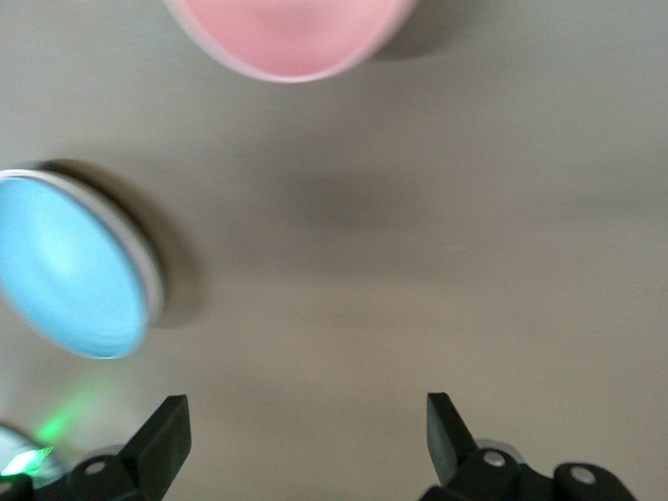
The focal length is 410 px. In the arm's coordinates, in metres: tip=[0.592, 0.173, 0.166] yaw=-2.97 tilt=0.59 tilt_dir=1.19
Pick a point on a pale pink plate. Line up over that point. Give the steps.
Pale pink plate: at (277, 41)
Where the gripper would land: (396, 205)
Offset right in the picture ≈ -0.076 m
Offset up in the picture ≈ 0.110 m
Picture right, in the arm's axes = (cos(yaw), sin(yaw)) = (cos(-2.97), sin(-2.97)) = (-0.985, -0.171)
Picture up, in the arm's axes = (-sin(yaw), cos(yaw)) = (0.171, -0.985)
Move = offset right * picture right + offset up * picture up = -0.076 * (-0.985, -0.171) + 0.110 * (0.171, -0.985) = (0.094, -0.095) m
New position = tip + move = (0.592, 0.173) + (0.094, -0.095) = (0.686, 0.078) m
Distance to move = sqrt(0.094^2 + (-0.095)^2) = 0.134 m
Lined up already (within 0.02 m)? 0.134 >= 0.02, so no
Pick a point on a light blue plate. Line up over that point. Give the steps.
Light blue plate: at (79, 276)
Where the gripper would land: (396, 205)
Offset right in the picture ≈ -0.317 m
Offset up in the picture ≈ -0.114 m
Picture right, in the arm's axes = (cos(yaw), sin(yaw)) = (cos(-2.97), sin(-2.97)) = (-0.985, -0.171)
Picture up, in the arm's axes = (-sin(yaw), cos(yaw)) = (0.171, -0.985)
Move = offset right * picture right + offset up * picture up = -0.317 * (-0.985, -0.171) + (-0.114) * (0.171, -0.985) = (0.293, 0.166) m
New position = tip + move = (0.592, 0.173) + (0.293, 0.166) = (0.885, 0.339) m
Distance to move = sqrt(0.293^2 + 0.166^2) = 0.337 m
Lined up already (within 0.02 m)? 0.337 >= 0.02, so no
